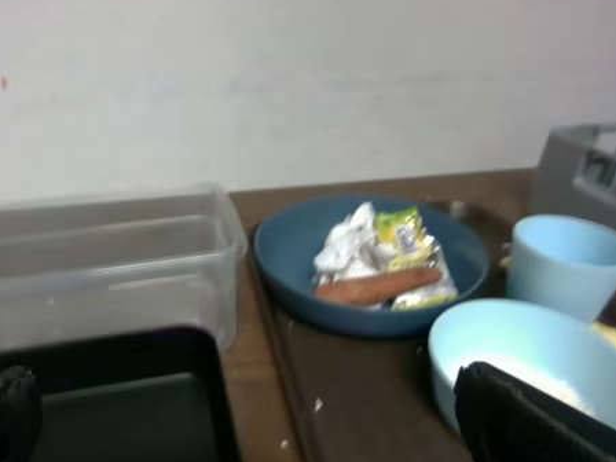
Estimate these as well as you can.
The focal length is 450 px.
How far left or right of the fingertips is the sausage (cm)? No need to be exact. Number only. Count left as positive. -11
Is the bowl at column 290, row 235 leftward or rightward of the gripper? right
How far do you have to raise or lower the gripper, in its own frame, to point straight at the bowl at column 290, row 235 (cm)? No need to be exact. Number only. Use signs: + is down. 14
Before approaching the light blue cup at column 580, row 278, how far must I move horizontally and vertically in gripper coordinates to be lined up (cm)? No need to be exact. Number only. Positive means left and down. (-24, 9)
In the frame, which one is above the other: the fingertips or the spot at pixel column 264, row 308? the spot at pixel column 264, row 308
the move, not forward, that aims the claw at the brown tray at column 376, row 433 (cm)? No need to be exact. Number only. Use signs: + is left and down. (-9, 18)
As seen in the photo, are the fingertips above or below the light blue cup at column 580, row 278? below
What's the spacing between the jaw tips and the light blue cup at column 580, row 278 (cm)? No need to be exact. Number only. 32
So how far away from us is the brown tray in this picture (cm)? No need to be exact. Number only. 29
